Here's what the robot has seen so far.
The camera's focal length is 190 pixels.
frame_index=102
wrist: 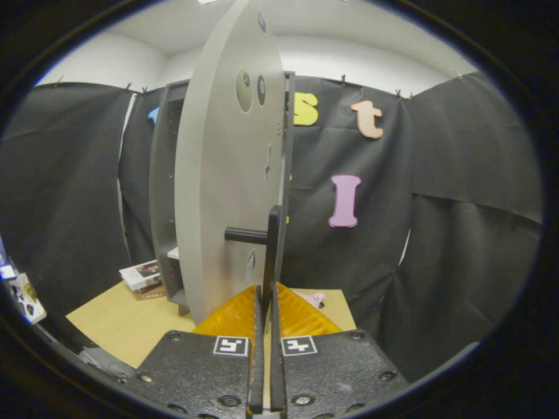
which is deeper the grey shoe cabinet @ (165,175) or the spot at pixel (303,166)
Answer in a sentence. Comparing the spot at pixel (303,166) and the grey shoe cabinet @ (165,175), the more distant object is the spot at pixel (303,166).
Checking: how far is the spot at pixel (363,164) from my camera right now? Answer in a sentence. In this image, the depth of the spot at pixel (363,164) is roughly 94.9 cm.
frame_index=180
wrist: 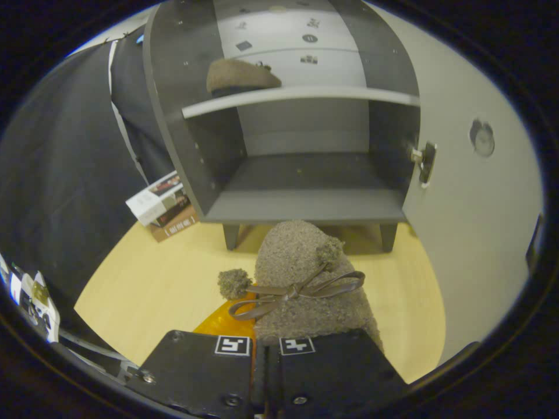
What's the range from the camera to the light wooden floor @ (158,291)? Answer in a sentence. Along the camera's viewing axis, the light wooden floor @ (158,291) is 32.2 cm out.
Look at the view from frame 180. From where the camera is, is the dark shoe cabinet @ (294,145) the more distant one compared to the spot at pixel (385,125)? Yes.
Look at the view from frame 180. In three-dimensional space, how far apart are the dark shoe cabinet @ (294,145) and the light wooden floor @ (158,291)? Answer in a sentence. Between the dark shoe cabinet @ (294,145) and the light wooden floor @ (158,291), the distance is 54.5 cm.
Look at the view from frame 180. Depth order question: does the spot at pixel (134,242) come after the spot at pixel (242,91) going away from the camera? Yes.
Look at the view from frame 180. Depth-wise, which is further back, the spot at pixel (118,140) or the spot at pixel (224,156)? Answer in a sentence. Of the two, the spot at pixel (118,140) and the spot at pixel (224,156), the farther is the spot at pixel (118,140).
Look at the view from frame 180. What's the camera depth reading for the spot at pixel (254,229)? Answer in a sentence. The camera depth at the spot at pixel (254,229) is 47.7 cm.
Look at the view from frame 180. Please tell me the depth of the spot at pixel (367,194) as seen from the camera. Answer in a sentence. The spot at pixel (367,194) appears at a camera distance of 32.9 cm.
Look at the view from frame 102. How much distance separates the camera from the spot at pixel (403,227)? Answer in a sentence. The spot at pixel (403,227) lies at roughly 97.5 cm from the camera.
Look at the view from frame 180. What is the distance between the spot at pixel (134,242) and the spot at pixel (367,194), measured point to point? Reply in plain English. Straight-line distance, the spot at pixel (134,242) to the spot at pixel (367,194): 65.8 cm.
